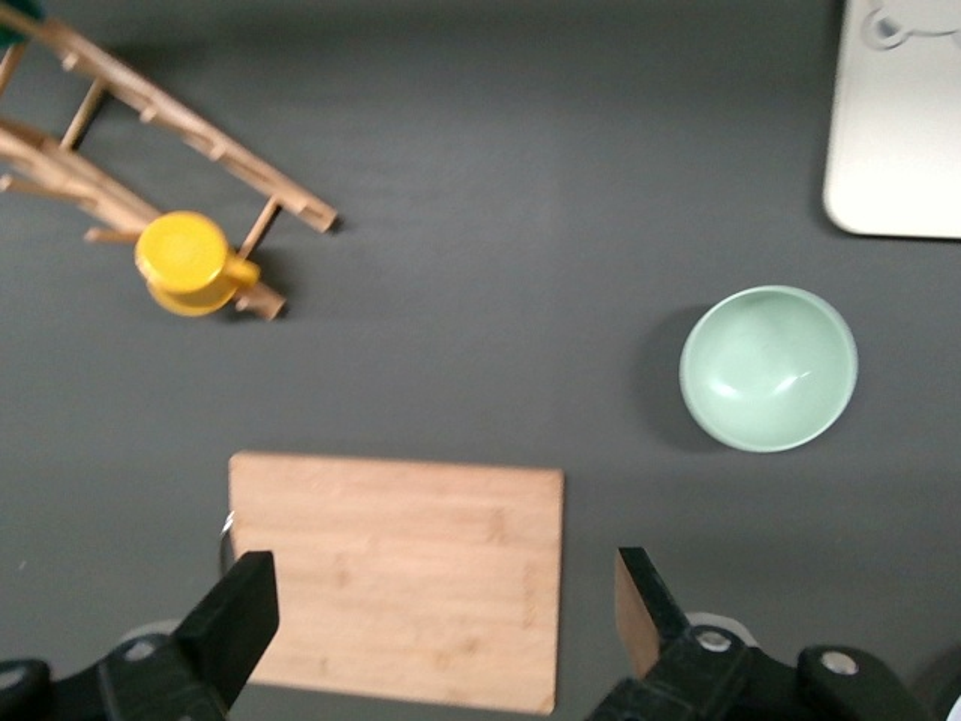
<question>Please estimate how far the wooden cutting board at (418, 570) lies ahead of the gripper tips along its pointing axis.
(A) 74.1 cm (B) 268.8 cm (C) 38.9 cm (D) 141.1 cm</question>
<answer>C</answer>
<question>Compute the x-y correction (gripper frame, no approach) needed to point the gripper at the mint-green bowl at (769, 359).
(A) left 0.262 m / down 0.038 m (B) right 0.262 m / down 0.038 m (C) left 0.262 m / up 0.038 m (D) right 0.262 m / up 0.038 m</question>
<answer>D</answer>
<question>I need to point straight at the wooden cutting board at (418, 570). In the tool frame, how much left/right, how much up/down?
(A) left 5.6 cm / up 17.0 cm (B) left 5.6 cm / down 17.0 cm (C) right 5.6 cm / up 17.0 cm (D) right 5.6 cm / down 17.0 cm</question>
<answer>B</answer>
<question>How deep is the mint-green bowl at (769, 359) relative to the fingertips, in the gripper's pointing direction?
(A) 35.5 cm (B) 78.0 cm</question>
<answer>A</answer>
